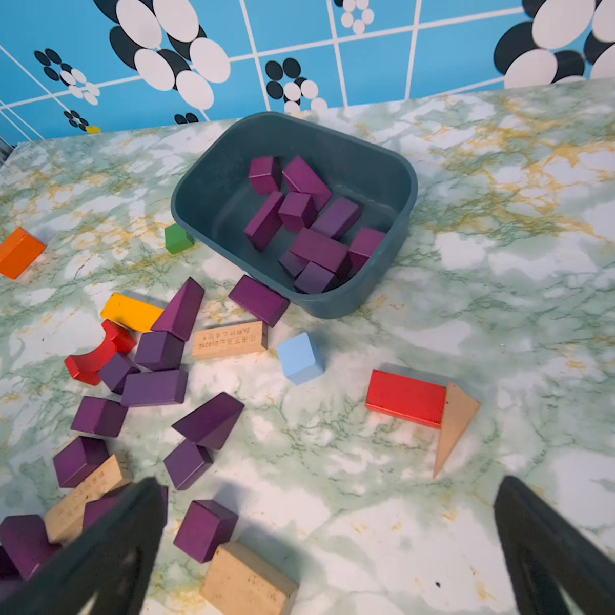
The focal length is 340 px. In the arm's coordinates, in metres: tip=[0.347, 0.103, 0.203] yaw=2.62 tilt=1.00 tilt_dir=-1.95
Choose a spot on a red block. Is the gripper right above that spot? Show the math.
Red block: at (404, 398)
Going straight down, the gripper lands at: (375, 505)
Error right in the image: about 0.030 m
Error up in the image: about 0.070 m
Image right, in the arm's axes = (cos(yaw), sin(yaw)) = (cos(2.62), sin(2.62)) = (-0.867, 0.498)
Image up, in the arm's axes = (-sin(yaw), cos(yaw)) = (-0.498, -0.867)
Move = error right * image right + error up * image up = 0.030 * (-0.867, 0.498) + 0.070 * (-0.498, -0.867) = (-0.061, -0.046) m
New position = tip + move = (0.347, 0.103) + (-0.061, -0.046) = (0.286, 0.057) m
Length of the move = sqrt((-0.061)^2 + (-0.046)^2) = 0.076 m
Lined up (within 0.02 m)? 0.076 >= 0.02, so no
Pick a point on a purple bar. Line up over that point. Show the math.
Purple bar: at (264, 304)
Going straight down, the gripper lands at: (375, 505)
Error right in the image: about -0.096 m
Error up in the image: about 0.164 m
Image right, in the arm's axes = (cos(yaw), sin(yaw)) = (cos(2.62), sin(2.62)) = (-0.867, 0.498)
Image up, in the arm's axes = (-sin(yaw), cos(yaw)) = (-0.498, -0.867)
Move = error right * image right + error up * image up = -0.096 * (-0.867, 0.498) + 0.164 * (-0.498, -0.867) = (0.002, -0.190) m
New position = tip + move = (0.347, 0.103) + (0.002, -0.190) = (0.349, -0.087) m
Length of the move = sqrt(0.002^2 + (-0.190)^2) = 0.190 m
Lined up to begin with (within 0.02 m)? 0.190 >= 0.02, so no
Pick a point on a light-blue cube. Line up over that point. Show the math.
Light-blue cube: at (302, 362)
Going straight down, the gripper lands at: (375, 505)
Error right in the image: about -0.051 m
Error up in the image: about 0.099 m
Image right, in the arm's axes = (cos(yaw), sin(yaw)) = (cos(2.62), sin(2.62)) = (-0.867, 0.498)
Image up, in the arm's axes = (-sin(yaw), cos(yaw)) = (-0.498, -0.867)
Move = error right * image right + error up * image up = -0.051 * (-0.867, 0.498) + 0.099 * (-0.498, -0.867) = (-0.005, -0.111) m
New position = tip + move = (0.347, 0.103) + (-0.005, -0.111) = (0.342, -0.008) m
Length of the move = sqrt((-0.005)^2 + (-0.111)^2) = 0.111 m
Lined up to begin with (within 0.02 m)? 0.111 >= 0.02, so no
